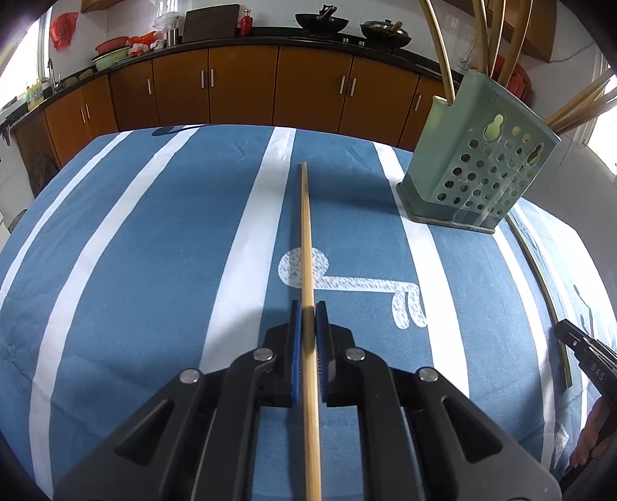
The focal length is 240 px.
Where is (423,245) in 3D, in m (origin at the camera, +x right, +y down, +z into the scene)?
(0.095, -0.005, 0.177)

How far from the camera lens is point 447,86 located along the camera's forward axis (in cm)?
11.6

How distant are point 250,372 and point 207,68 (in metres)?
1.39

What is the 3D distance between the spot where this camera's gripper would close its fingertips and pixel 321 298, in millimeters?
13

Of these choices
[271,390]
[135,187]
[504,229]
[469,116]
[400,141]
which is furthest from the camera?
[400,141]

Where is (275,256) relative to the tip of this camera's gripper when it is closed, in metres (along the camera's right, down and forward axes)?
(-0.020, -0.032, 0.020)

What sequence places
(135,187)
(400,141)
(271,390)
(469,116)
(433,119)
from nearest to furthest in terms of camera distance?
(271,390) < (469,116) < (433,119) < (135,187) < (400,141)

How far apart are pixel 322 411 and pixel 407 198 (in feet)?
0.62

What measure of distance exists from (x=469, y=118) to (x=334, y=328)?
15.9 cm

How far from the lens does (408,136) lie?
119.1 centimetres

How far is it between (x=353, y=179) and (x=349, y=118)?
1.15m

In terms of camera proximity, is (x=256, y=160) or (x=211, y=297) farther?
(x=256, y=160)

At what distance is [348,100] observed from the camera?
1061 millimetres

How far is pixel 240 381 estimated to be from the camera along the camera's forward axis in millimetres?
61

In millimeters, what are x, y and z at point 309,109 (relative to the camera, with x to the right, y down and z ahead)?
(7, -762, 1112)

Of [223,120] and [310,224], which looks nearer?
[310,224]

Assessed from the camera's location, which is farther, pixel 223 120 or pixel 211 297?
pixel 223 120

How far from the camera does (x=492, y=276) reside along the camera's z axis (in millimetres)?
167

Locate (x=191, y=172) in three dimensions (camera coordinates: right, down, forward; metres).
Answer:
(-0.111, -0.074, 0.196)

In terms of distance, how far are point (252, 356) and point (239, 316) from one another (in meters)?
0.05

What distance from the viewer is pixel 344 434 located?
0.09 meters

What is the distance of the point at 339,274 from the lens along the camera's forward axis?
0.15 m

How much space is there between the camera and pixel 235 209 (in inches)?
6.77

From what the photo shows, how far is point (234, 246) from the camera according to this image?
0.15 meters

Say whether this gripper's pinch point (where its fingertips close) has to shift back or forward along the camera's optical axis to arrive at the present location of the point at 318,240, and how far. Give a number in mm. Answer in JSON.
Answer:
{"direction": "forward", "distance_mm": 33}

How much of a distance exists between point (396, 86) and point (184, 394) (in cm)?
138.2

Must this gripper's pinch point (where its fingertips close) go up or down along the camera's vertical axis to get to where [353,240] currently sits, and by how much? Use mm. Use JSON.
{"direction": "up", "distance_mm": 42}
